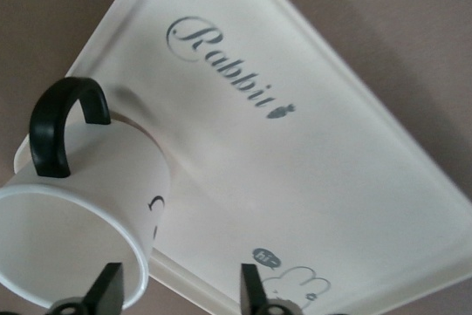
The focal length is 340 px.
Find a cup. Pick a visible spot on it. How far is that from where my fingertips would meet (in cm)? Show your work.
Where the fingertips would meet: at (180, 292), depth: about 16.4 cm
Cup: at (44, 232), depth: about 21.1 cm
Forward = object depth - fingertip depth = 21.1 - 16.4 = 4.7 cm
Right of the fingertips: about -8.8 cm
Down from the fingertips: about -1.9 cm
Distance = sqrt(forward^2 + right^2 + down^2) = sqrt(4.7^2 + (-8.8)^2 + (-1.9)^2) = 10.2 cm
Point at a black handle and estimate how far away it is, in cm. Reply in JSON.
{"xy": [52, 108], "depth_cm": 15.2}
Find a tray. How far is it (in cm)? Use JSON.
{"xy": [300, 181], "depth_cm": 23.0}
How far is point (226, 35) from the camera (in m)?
0.18
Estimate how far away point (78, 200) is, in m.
0.15
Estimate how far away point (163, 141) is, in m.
0.23
